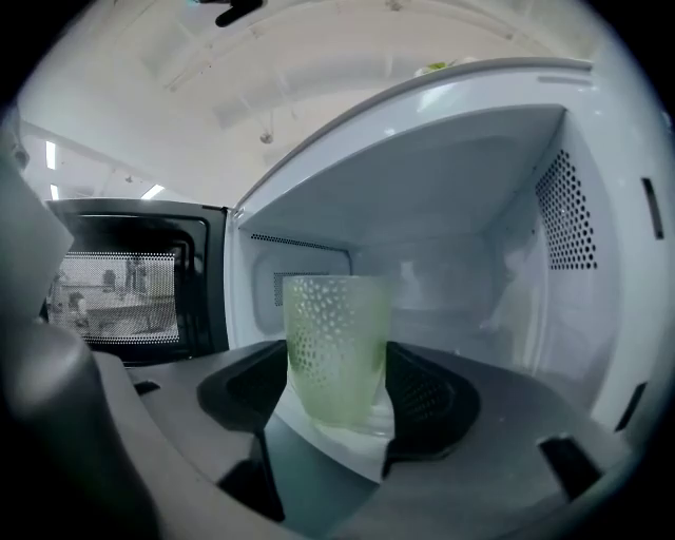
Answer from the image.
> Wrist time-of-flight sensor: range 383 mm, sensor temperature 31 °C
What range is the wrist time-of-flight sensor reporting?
383 mm
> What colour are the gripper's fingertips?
The gripper's fingertips are black.
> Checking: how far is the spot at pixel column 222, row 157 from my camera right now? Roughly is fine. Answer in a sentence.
Looking through the camera, the spot at pixel column 222, row 157 is about 2254 mm away.
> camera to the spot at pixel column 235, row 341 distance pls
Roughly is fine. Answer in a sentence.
Relative to the camera, the spot at pixel column 235, row 341 sits at a depth of 173 mm.
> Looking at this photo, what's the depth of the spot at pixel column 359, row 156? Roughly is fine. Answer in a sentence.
Looking through the camera, the spot at pixel column 359, row 156 is about 76 mm away.
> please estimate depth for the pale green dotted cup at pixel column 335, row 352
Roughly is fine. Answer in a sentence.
The pale green dotted cup at pixel column 335, row 352 is at a depth of 72 mm.
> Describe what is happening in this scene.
A gripper with dark fingertips is holding a pale green, translucent cup in front of a microwave oven. The microwave's door is swung out to the left, and its cavity looks empty behind the cup. A white ceiling and some bright lights are visible in the background.
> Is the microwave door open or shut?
Open
